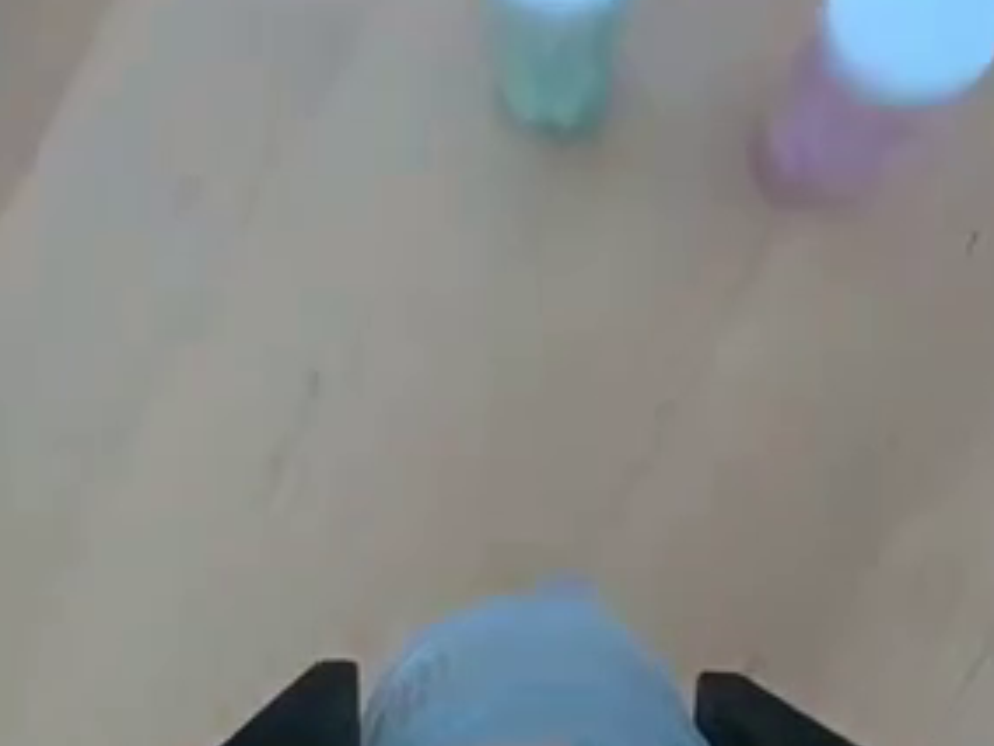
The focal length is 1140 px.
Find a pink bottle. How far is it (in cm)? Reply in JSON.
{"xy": [915, 15], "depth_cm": 15.8}
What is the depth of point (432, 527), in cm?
22.6
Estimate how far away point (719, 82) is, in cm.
22.2
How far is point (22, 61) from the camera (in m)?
0.231
